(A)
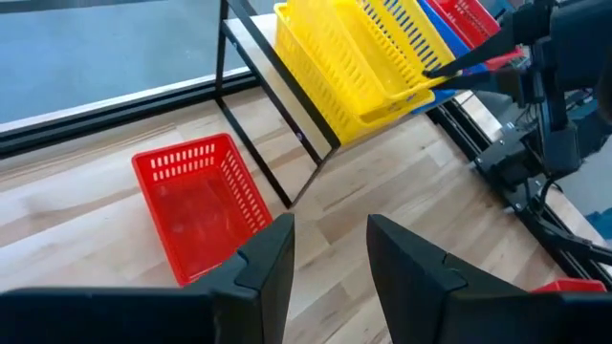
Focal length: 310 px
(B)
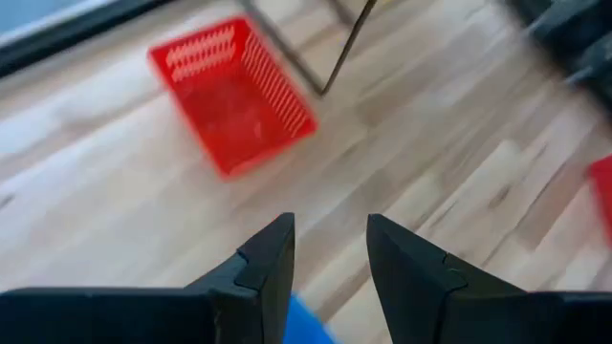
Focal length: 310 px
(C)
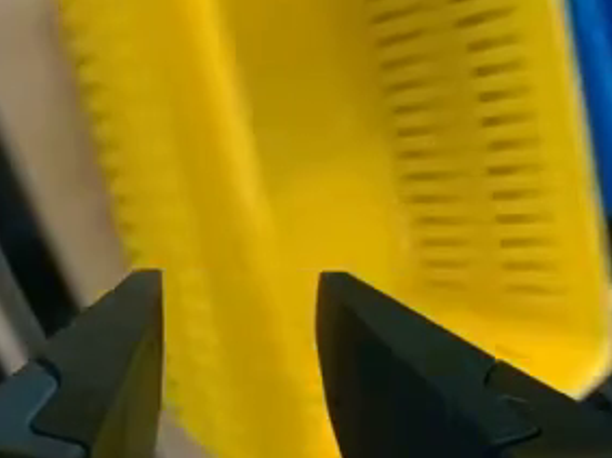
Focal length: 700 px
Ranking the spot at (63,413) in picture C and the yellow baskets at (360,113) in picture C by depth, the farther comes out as the yellow baskets at (360,113) in picture C.
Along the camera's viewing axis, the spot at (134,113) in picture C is 0.148 metres out.
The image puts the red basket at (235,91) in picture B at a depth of 0.370 metres.
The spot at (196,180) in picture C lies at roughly 0.135 metres from the camera.
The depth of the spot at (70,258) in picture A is 0.315 metres.
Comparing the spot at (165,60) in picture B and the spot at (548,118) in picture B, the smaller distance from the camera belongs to the spot at (165,60) in picture B.
